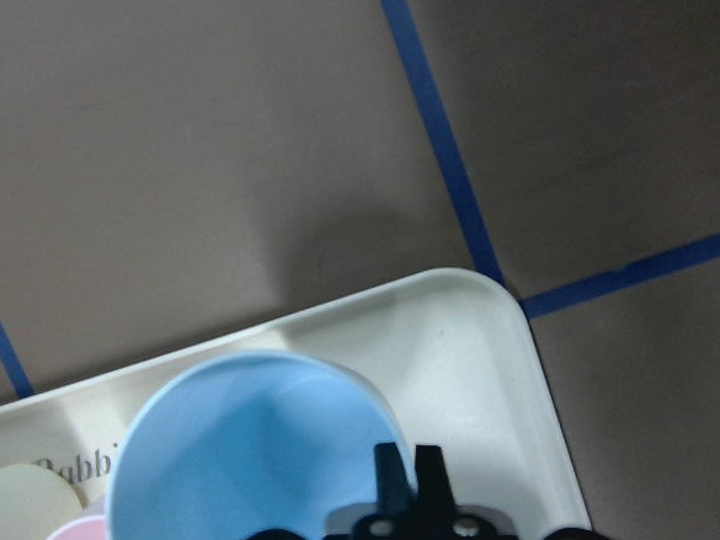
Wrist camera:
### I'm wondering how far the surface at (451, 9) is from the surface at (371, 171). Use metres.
0.073m

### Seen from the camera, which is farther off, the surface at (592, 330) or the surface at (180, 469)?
The surface at (592, 330)

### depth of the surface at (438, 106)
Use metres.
0.240m

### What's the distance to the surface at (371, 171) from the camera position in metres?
0.249m

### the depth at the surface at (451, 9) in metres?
0.231m

